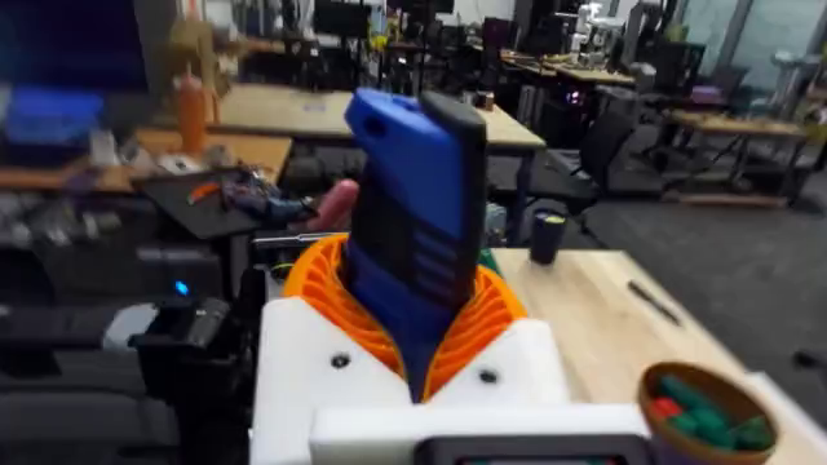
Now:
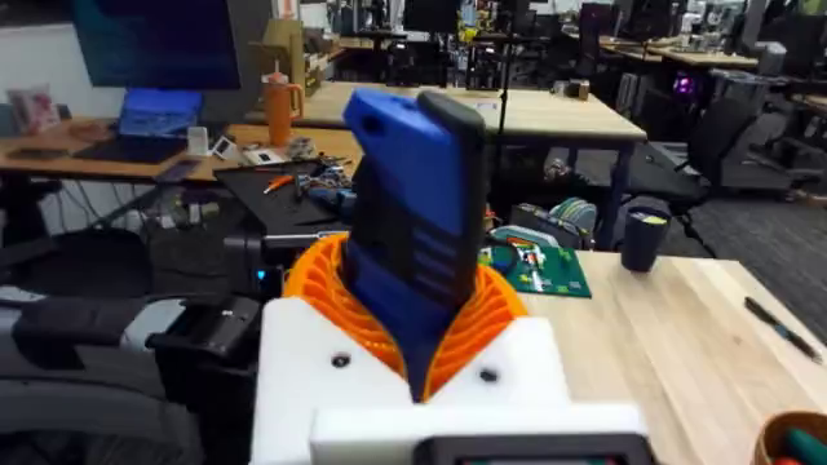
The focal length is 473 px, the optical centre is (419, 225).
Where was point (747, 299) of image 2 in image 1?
[629, 282]
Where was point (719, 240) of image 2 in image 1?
[608, 236]
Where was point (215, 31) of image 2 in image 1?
[119, 33]
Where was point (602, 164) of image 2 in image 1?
[508, 170]
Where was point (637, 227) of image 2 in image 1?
[541, 226]
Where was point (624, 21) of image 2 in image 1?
[523, 37]
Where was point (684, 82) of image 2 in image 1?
[575, 95]
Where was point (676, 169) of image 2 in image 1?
[571, 174]
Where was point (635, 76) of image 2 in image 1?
[533, 89]
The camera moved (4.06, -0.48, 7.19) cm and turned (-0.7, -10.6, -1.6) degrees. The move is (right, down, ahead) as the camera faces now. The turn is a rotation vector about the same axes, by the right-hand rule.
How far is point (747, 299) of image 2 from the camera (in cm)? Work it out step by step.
Match in image 1: (629, 282)
Lens distortion: small
Without the rotation = (629, 282) rotated by (0.7, 10.6, 1.6) degrees = (742, 290)
Parallax in y = 290 - 299 = -9 px, too small to triangulate
Depth by eye ≈ 79.0 cm
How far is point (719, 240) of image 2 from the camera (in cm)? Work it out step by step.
Match in image 1: (608, 236)
Lens distortion: small
Without the rotation = (608, 236) rotated by (0.7, 10.6, 1.6) degrees = (719, 238)
Parallax in y = 238 - 240 = -2 px, too small to triangulate
Depth by eye ≈ 266.3 cm
